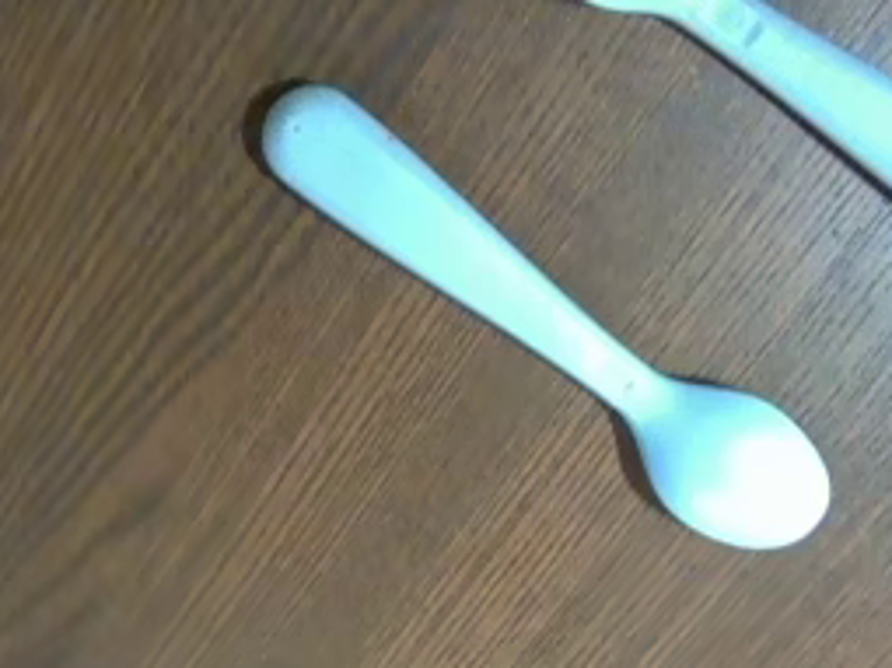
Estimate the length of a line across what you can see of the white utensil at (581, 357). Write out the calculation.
Real size ~ 15.5 cm
Edges: (266, 128), (812, 525)
Apparent size = sqrt((812 - 266)**2 + (525 - 128)**2) = 675 px
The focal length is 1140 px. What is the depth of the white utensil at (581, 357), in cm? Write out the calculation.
Distance from the camera = focal length * real size / apparent size = 1140 * 15.5 / 675 = 26.2 cm
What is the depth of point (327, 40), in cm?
23.6
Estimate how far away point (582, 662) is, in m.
0.29
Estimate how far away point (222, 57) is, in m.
0.24
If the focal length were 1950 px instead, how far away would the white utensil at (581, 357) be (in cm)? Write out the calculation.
Distance from the camera = focal length * real size / apparent size = 1950 * 15.5 / 675 = 44.8 cm
